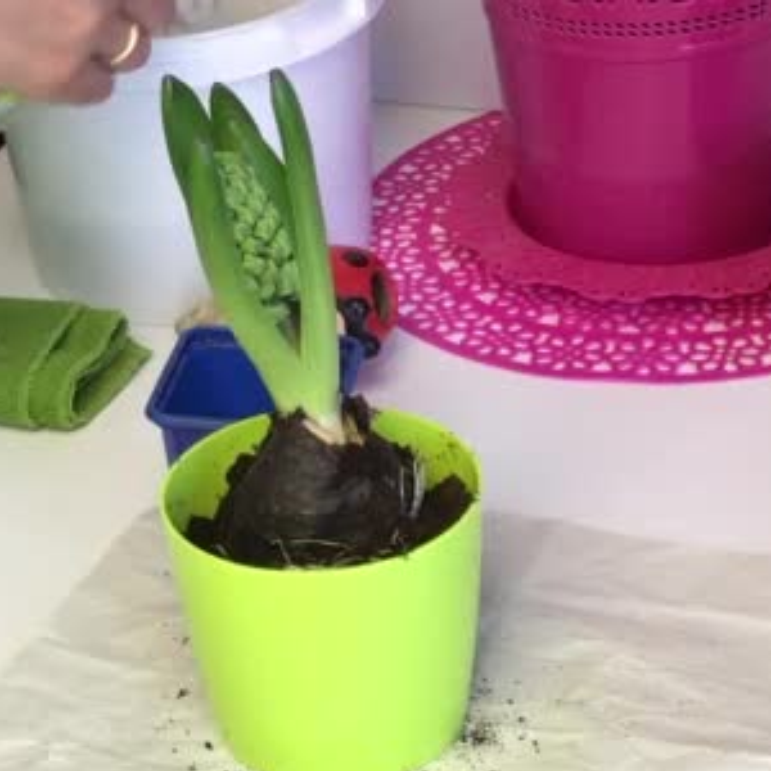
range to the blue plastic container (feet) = 4.6
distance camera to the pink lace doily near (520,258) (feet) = 5.1
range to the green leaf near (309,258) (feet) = 4.0
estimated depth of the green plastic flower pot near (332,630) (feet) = 3.9
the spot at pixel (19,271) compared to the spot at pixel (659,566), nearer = spot at pixel (659,566)
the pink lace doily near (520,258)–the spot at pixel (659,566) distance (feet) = 0.9
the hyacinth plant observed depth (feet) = 4.1
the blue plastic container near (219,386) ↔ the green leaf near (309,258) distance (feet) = 0.6
